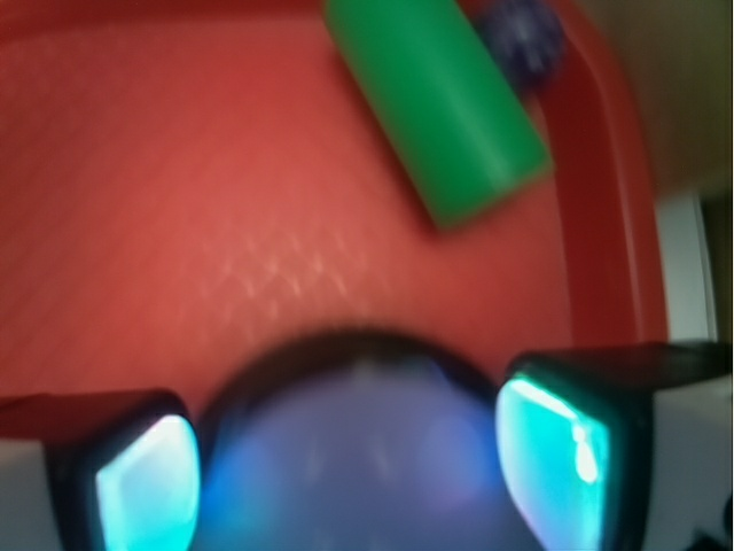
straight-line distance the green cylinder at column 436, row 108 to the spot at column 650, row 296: 6.4 centimeters
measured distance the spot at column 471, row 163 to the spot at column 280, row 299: 5.2 centimeters
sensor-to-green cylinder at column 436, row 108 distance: 7.4 centimeters
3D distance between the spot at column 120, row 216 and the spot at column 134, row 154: 1.5 centimeters
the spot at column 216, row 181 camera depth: 9.0 centimeters
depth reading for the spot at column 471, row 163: 7.4 centimeters
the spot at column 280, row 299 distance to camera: 9.1 centimeters
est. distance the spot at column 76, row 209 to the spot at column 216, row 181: 3.3 centimeters
